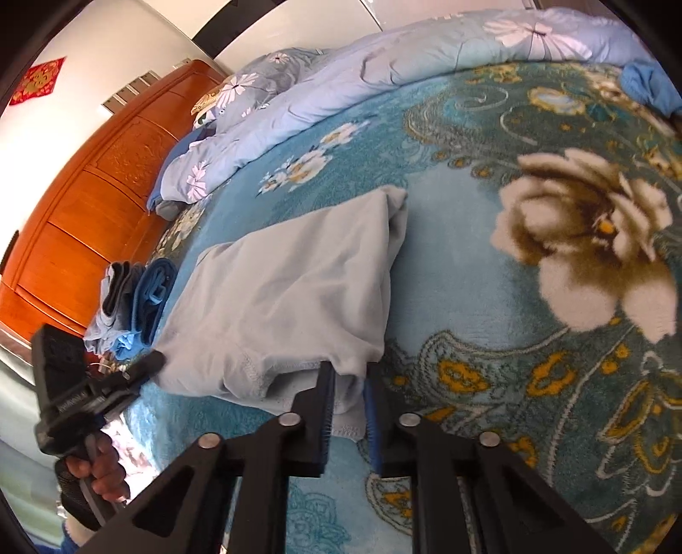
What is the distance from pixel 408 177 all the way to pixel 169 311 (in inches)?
17.95

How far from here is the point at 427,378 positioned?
5.28 inches

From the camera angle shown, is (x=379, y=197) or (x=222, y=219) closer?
(x=379, y=197)

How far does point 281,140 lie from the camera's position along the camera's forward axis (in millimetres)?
495

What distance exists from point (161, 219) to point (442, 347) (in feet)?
3.830

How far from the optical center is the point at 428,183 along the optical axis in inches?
7.94

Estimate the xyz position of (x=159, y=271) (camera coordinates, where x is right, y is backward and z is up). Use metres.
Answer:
(-0.404, -0.461, 0.064)

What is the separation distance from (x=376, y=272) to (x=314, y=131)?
439 millimetres

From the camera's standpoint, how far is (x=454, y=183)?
0.186 m

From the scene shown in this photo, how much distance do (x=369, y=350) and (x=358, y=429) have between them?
0.160ft

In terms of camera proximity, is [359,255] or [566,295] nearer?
[566,295]

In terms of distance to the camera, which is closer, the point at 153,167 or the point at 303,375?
the point at 303,375

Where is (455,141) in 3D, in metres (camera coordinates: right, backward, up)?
(0.109, -0.210, 0.158)

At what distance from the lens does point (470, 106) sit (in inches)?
8.83

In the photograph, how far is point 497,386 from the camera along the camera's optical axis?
0.365 feet

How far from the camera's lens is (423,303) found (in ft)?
0.513

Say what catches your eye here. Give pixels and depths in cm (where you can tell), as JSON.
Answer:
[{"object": "pale grey-blue garment", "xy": [290, 298], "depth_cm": 16.1}, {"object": "teal floral blanket", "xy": [489, 264], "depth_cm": 14.1}, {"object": "rolled pale-blue quilt", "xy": [383, 72]}, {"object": "carved orange wooden cabinet", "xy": [85, 204]}]

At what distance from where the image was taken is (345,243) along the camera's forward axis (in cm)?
17.3
